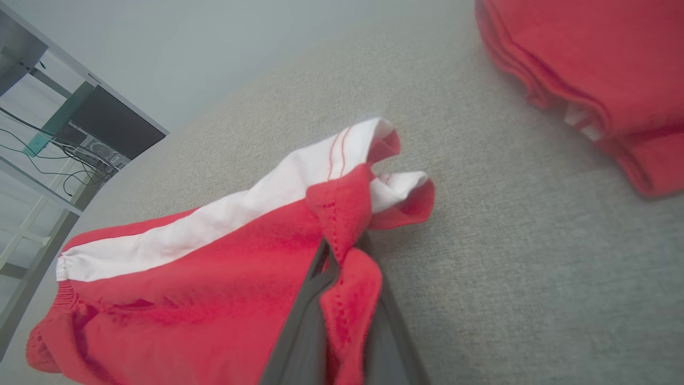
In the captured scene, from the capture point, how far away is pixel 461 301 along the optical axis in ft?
0.360

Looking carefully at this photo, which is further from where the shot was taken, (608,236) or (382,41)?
(382,41)

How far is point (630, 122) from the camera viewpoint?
90 mm

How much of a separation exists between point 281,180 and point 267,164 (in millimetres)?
122

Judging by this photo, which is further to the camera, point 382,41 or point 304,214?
point 382,41

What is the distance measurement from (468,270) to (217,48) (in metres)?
0.815

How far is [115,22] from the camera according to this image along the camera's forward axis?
62.8cm

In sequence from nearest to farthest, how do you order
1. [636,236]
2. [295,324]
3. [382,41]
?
[295,324], [636,236], [382,41]

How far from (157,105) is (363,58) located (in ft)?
2.854

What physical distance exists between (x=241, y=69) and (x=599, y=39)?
791 mm

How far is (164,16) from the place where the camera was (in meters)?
0.617

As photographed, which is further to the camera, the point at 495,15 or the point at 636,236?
the point at 495,15

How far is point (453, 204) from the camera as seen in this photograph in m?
0.127

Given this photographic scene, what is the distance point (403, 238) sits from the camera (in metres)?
0.132

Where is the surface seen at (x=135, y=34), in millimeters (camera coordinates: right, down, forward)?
(-531, -459, 652)

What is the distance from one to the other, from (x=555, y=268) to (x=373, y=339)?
84 mm

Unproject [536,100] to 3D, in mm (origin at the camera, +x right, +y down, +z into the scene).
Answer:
(98, -57, 129)

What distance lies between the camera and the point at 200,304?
0.509 feet

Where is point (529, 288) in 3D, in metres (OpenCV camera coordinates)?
(0.073, 0.030, 0.101)

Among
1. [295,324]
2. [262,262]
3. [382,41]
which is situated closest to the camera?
[295,324]

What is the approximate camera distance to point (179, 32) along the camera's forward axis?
0.647 m

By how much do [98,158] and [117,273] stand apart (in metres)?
1.460

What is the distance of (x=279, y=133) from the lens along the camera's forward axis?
0.254 metres
